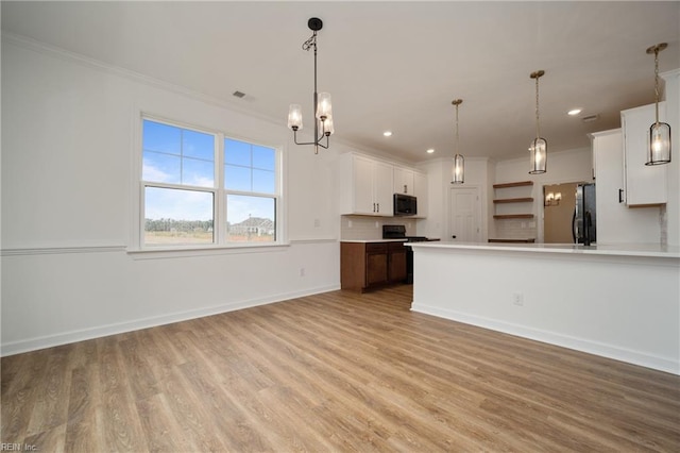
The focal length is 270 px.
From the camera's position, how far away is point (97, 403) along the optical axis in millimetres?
1726

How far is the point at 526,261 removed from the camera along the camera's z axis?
280cm

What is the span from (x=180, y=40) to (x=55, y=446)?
3.00m

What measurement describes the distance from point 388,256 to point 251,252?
8.14 feet

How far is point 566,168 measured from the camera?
19.1 feet

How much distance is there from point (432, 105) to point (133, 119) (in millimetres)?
3684

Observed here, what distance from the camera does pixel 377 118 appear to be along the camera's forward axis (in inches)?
167

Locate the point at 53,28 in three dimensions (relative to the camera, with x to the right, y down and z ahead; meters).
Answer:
(-2.44, -1.69, 2.34)

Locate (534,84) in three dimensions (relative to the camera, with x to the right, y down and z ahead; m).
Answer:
(2.27, -1.65, 3.20)

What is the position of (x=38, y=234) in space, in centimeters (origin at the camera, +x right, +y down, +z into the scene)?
(-278, 7, 253)

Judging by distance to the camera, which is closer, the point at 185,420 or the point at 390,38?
the point at 185,420

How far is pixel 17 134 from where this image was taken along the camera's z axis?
2449mm

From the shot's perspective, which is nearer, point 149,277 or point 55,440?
point 55,440

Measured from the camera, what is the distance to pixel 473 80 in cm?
312

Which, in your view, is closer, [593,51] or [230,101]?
[593,51]

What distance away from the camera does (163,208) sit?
3.30 m

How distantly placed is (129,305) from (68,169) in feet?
4.86

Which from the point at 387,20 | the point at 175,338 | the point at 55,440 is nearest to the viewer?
the point at 55,440

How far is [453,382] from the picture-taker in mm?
1949

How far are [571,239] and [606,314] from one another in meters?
4.25

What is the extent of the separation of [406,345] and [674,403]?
5.57 ft

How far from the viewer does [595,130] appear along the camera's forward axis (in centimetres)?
465

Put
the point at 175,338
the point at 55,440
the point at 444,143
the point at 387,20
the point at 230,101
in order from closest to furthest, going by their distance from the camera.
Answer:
1. the point at 55,440
2. the point at 387,20
3. the point at 175,338
4. the point at 230,101
5. the point at 444,143
